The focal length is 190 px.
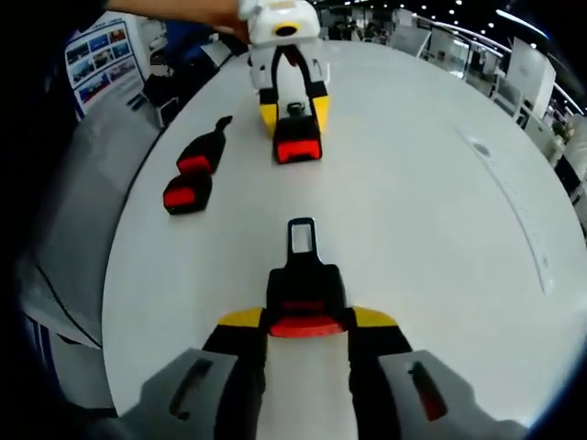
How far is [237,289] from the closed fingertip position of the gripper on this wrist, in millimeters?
57

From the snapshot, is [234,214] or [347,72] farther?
[347,72]

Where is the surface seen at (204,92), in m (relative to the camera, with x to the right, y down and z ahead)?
(-0.307, -0.421, 0.450)

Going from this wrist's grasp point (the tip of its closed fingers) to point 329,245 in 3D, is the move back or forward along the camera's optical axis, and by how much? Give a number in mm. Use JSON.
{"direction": "forward", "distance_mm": 26}

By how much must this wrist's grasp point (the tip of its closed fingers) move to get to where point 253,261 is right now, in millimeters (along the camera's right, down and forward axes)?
(-42, -32, 25)

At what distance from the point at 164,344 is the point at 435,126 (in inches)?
17.81

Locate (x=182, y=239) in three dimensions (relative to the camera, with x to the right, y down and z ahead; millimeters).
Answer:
(-119, 15, 169)

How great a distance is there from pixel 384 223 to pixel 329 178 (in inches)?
2.75

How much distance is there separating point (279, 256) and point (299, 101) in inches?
11.10

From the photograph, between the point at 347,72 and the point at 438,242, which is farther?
the point at 347,72

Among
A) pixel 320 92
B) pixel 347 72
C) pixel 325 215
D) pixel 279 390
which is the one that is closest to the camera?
pixel 279 390

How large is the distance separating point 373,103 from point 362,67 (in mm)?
316

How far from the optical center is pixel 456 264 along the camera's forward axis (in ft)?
0.416

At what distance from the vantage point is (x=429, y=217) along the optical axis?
0.153m

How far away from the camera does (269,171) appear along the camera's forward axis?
0.201 meters

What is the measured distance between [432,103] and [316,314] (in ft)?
1.503

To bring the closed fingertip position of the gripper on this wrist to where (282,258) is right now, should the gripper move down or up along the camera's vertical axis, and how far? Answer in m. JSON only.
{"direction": "up", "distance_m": 0.035}

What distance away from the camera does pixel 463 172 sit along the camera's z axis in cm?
17.8

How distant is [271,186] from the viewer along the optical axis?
0.189m

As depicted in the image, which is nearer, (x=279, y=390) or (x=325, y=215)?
(x=279, y=390)

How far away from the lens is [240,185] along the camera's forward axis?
19.6 centimetres

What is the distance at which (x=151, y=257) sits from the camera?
16.2 centimetres

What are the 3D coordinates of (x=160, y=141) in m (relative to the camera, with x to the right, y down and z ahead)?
(-0.304, -0.180, 0.307)

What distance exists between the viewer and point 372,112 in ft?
0.835

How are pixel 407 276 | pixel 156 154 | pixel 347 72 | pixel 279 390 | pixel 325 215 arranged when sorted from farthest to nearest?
pixel 347 72
pixel 156 154
pixel 325 215
pixel 407 276
pixel 279 390

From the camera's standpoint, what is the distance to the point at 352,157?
7.91 inches
